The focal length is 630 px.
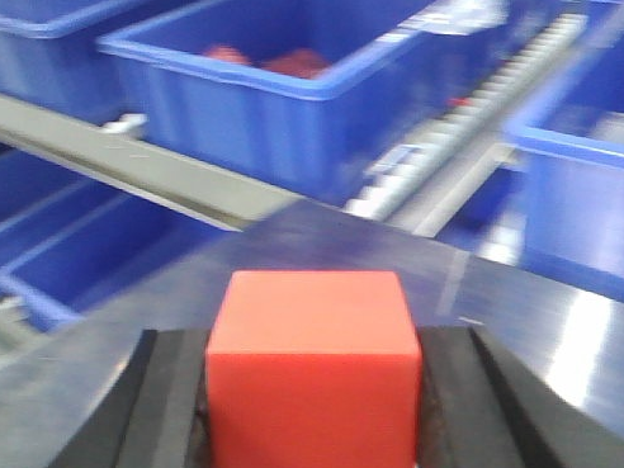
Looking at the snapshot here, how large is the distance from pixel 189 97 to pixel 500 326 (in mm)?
474

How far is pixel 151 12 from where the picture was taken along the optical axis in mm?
978

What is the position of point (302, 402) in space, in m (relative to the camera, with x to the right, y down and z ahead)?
(-0.002, 0.028, 0.105)

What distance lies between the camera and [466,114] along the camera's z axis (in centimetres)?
91.7

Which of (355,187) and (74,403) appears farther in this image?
(355,187)

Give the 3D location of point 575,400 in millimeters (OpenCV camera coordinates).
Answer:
(187, 118, 458)

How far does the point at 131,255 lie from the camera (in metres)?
1.51

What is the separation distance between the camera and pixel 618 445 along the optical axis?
81mm

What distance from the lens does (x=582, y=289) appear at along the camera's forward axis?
0.56 metres

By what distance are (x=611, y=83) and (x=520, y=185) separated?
0.31 meters

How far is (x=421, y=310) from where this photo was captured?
52.8 cm

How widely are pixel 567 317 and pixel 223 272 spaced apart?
30.5 centimetres

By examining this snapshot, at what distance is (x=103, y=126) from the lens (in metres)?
0.96

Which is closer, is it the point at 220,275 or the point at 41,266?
the point at 220,275

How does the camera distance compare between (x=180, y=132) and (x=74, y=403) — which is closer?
(x=74, y=403)

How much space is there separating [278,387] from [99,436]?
28 millimetres

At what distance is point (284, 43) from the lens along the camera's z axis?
1094 mm

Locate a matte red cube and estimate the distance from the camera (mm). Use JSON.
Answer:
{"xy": [312, 362], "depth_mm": 102}
